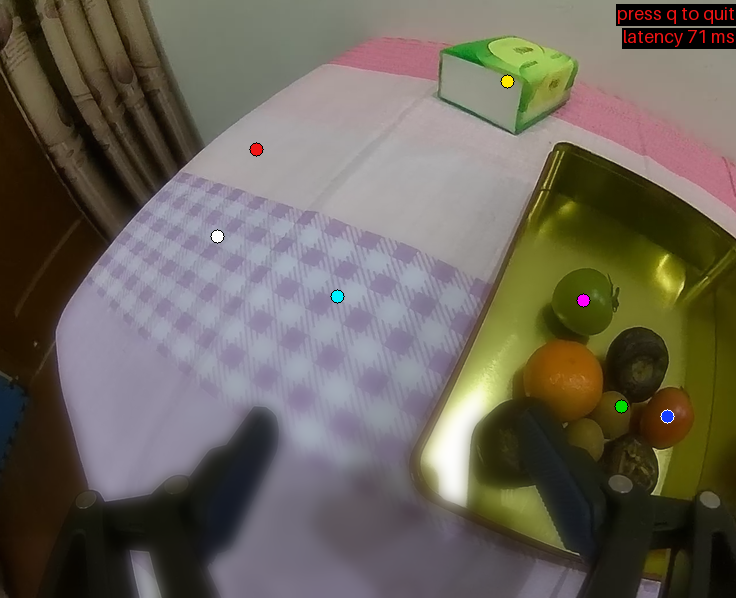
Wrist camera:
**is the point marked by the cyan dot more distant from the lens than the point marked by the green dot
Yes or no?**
yes

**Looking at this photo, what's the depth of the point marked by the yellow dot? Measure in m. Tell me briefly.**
It's about 0.249 m away.

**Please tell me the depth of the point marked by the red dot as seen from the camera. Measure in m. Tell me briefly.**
Its depth is about 0.299 m.

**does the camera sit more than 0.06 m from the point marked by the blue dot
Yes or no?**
yes

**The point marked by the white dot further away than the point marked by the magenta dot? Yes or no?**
yes

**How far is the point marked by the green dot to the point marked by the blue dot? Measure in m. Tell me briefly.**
I'd say 0.029 m.

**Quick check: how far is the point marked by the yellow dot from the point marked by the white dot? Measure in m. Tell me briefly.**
My estimate is 0.270 m.

